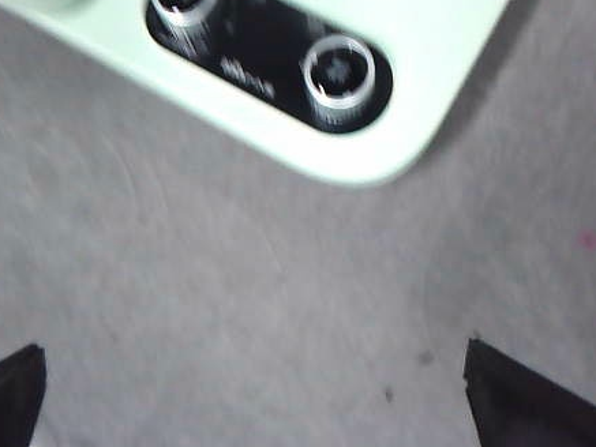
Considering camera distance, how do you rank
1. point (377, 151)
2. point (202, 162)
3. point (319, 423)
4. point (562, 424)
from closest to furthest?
point (562, 424)
point (377, 151)
point (319, 423)
point (202, 162)

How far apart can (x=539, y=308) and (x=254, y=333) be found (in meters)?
0.152

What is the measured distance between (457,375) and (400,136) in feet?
0.429

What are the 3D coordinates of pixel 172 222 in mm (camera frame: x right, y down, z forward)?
(-73, 0, 353)

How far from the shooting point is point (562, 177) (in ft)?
1.132

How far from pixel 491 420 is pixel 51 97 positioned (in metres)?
0.335

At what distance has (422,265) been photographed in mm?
342

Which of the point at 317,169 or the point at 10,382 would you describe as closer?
the point at 10,382

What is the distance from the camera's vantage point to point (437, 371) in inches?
13.12

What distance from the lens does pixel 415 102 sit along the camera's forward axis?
0.984ft

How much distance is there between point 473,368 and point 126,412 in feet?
0.866

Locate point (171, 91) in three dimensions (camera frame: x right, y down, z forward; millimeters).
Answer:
(-65, -67, 310)

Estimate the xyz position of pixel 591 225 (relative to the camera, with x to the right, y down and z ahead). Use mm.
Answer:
(155, 1, 341)

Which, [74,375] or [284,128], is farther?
[74,375]

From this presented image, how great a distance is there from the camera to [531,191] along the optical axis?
345 millimetres

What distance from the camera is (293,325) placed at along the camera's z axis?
0.341 m

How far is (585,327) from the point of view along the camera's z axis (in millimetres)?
333

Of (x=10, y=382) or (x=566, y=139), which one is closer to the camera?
(x=10, y=382)

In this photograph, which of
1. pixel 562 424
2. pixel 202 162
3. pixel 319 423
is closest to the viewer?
pixel 562 424

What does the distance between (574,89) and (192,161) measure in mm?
217

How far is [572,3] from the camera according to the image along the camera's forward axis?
0.358 m

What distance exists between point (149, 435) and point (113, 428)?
0.067 ft

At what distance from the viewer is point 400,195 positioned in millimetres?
348
